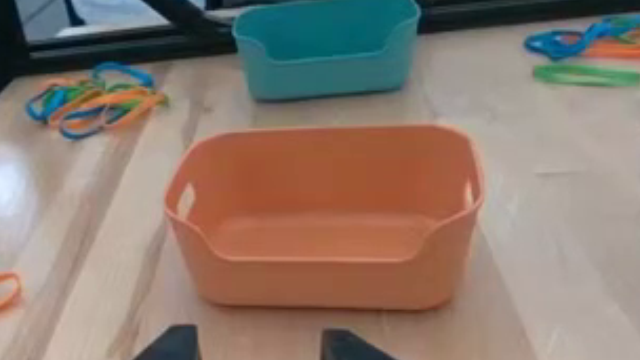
[request] Find the depth of the orange basket at (325, 215). I need it in millimetres. No need to be exact. Number only.
[reply] 417
[request] Is the spot at (628, 249) or is the spot at (636, 3) the farther one from the camera?
[reply] spot at (636, 3)
[request] From this vantage point, how far off is the spot at (447, 186) in millimetres? No need to be exact. Number only.
[reply] 390
[request] Give the depth of the spot at (55, 272) relative to the camera. I need it in millimetres. No need to be exact. Number only.
[reply] 389
[request] Checking: how far is the spot at (243, 209) from my camera right now in millimetres? No need to be exact. Number only.
[reply] 419
[request] The spot at (300, 190): less than 200 millimeters from camera? (yes/no)
[reply] No.
